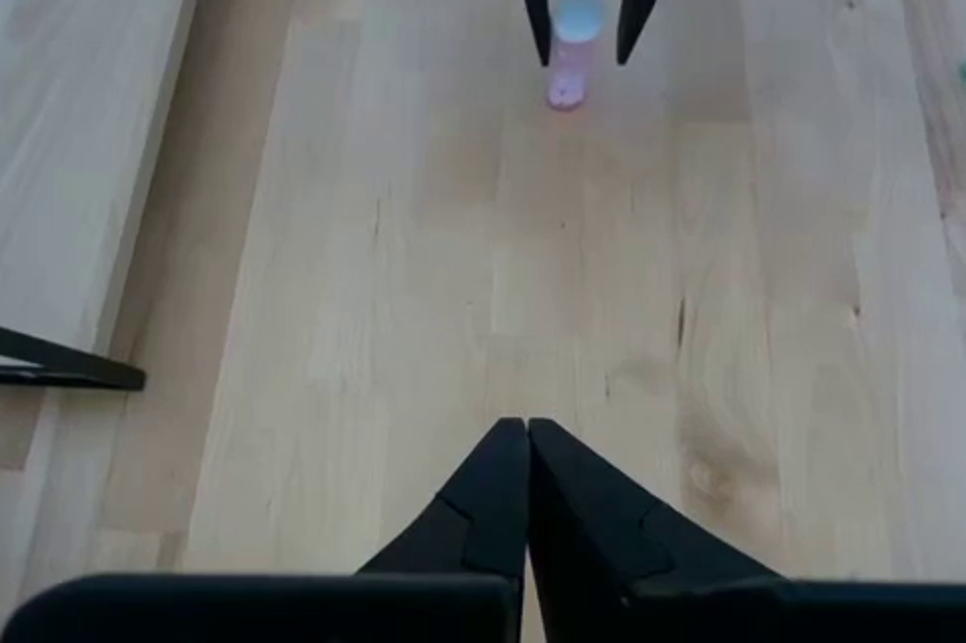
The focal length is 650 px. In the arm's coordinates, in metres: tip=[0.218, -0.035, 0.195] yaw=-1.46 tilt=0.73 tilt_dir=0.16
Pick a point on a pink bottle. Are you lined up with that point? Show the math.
Pink bottle: at (577, 18)
Spot straight below the gripper: (511, 548)
Error right in the image ≈ 0.040 m
Error up in the image ≈ 0.247 m
Image right, in the arm's axes = (cos(yaw), sin(yaw)) = (cos(-1.46), sin(-1.46)) = (0.111, -0.994)
Image up, in the arm's axes = (-sin(yaw), cos(yaw)) = (0.994, 0.111)
Move = error right * image right + error up * image up = 0.040 * (0.111, -0.994) + 0.247 * (0.994, 0.111) = (0.250, -0.012) m
New position = tip + move = (0.218, -0.035) + (0.250, -0.012) = (0.468, -0.047) m
Distance to move = sqrt(0.250^2 + (-0.012)^2) = 0.250 m
Lined up (within 0.02 m)? 0.250 >= 0.02, so no
